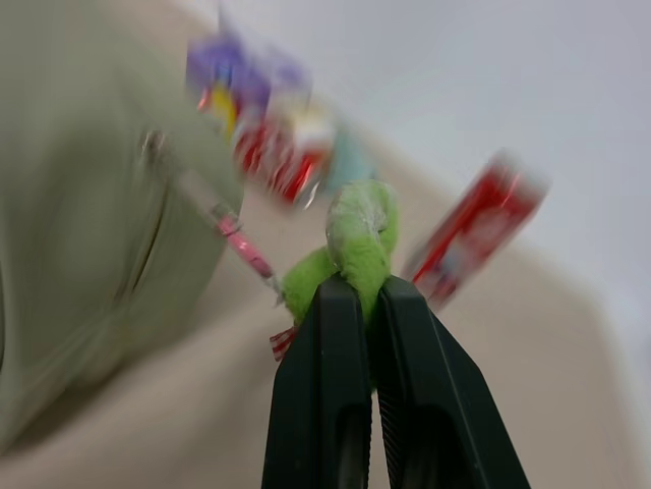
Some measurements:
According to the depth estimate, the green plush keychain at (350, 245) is 86 mm from the camera.
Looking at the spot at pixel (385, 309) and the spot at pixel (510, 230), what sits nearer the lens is the spot at pixel (385, 309).
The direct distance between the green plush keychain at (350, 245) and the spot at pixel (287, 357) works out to 29 mm.
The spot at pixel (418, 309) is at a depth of 75 mm.
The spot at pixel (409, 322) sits 72 mm from the camera.
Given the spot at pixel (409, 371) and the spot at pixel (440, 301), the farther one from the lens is the spot at pixel (440, 301).
